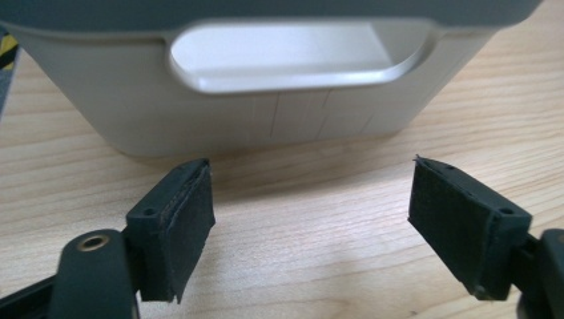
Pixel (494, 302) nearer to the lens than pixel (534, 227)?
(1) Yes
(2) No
1
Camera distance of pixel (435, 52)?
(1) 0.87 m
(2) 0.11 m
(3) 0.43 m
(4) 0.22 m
2
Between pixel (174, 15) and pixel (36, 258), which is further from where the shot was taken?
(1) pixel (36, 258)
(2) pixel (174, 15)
1
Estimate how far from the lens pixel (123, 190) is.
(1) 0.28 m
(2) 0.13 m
2
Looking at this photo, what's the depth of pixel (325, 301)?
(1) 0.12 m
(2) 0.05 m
1
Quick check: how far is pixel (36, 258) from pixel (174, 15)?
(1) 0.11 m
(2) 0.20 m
1
